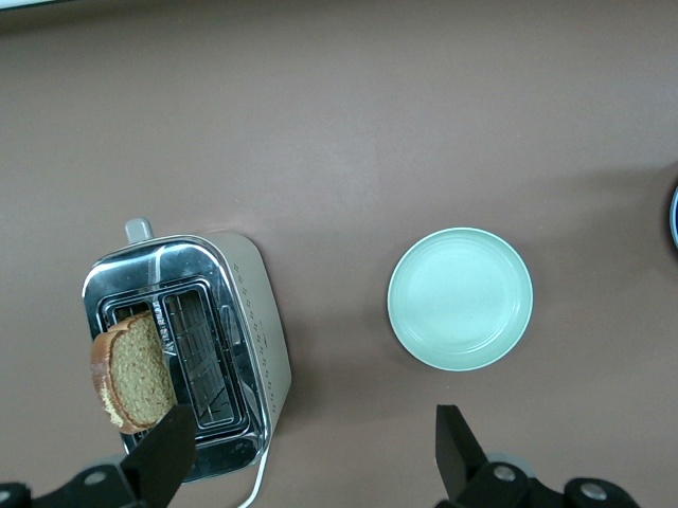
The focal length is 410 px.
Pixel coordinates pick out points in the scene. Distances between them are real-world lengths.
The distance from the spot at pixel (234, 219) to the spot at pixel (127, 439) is 12 inches.
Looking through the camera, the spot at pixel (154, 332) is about 17 inches away.
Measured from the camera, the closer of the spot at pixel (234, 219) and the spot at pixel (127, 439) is the spot at pixel (127, 439).
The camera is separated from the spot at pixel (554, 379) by 23 inches.
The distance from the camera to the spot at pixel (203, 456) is 16 inches.
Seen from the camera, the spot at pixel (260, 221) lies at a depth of 23 inches.
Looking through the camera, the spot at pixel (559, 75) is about 22 inches away.
